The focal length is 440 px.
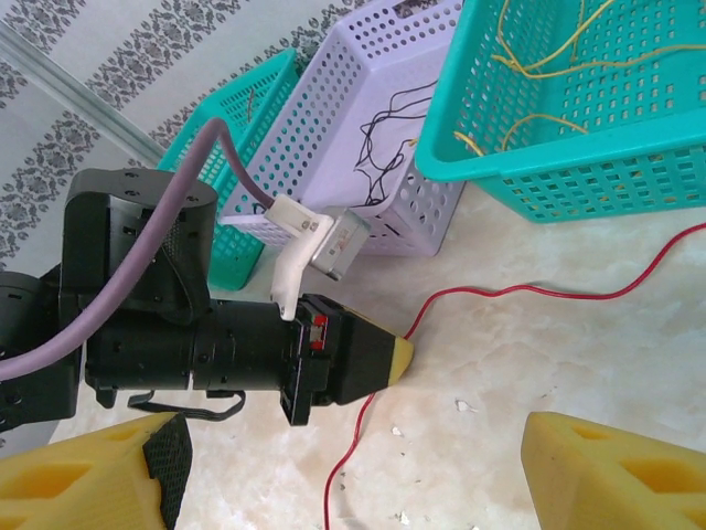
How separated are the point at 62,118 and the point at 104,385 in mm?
767

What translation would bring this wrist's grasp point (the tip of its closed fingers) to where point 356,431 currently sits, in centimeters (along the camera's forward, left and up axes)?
(22.6, -0.2, -8.4)

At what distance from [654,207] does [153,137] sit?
34.81 inches

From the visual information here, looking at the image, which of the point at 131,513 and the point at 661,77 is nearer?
the point at 131,513

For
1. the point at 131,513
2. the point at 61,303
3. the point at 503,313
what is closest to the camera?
the point at 131,513

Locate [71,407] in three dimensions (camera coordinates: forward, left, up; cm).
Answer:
(21.3, 14.0, -6.9)

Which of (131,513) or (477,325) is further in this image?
(477,325)

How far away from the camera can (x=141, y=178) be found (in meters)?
0.225

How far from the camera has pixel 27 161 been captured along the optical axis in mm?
736

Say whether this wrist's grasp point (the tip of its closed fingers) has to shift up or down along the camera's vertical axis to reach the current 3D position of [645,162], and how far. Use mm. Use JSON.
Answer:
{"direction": "up", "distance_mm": 88}

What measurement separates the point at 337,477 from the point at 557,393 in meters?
0.164

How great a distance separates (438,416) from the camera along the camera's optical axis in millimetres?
289

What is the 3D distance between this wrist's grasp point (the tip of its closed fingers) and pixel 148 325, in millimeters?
177

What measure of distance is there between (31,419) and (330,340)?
151mm

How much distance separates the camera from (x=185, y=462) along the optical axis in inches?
3.65

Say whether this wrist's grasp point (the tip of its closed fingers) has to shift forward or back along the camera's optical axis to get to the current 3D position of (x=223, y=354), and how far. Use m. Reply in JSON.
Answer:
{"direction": "forward", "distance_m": 0.152}

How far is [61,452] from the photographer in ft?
0.239

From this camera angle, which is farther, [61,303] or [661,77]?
[661,77]

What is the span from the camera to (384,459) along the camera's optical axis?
0.974 feet

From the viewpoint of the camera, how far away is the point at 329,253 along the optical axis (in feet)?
0.879

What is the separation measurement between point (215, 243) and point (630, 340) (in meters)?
0.398

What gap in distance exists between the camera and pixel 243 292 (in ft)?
1.728

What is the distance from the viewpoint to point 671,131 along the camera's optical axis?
178 mm

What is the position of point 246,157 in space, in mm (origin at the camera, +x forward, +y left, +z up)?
(512, 126, 133)

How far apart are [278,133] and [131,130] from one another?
49.8cm

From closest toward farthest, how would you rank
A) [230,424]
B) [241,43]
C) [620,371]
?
[620,371] → [230,424] → [241,43]

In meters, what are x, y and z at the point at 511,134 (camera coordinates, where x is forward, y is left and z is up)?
(0.330, -0.121, 0.103)
